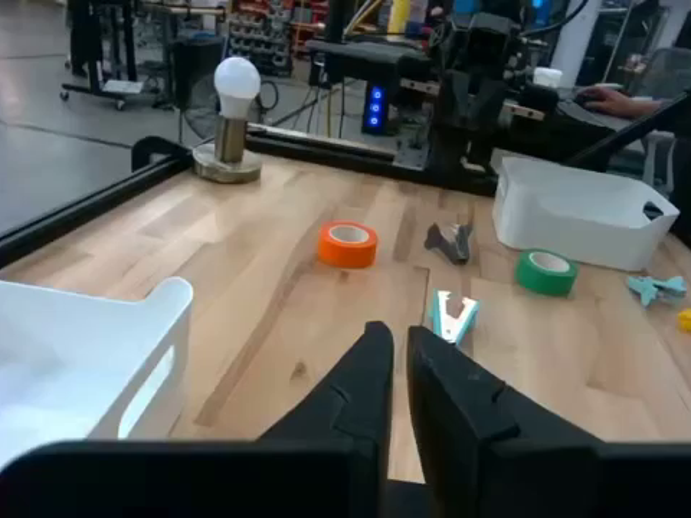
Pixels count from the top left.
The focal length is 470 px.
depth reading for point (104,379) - 323mm
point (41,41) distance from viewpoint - 3982mm
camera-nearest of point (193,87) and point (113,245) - point (113,245)
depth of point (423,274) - 488mm
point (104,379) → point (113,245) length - 182mm
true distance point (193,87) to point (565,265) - 3232mm
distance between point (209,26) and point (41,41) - 1735mm
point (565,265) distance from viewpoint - 511mm
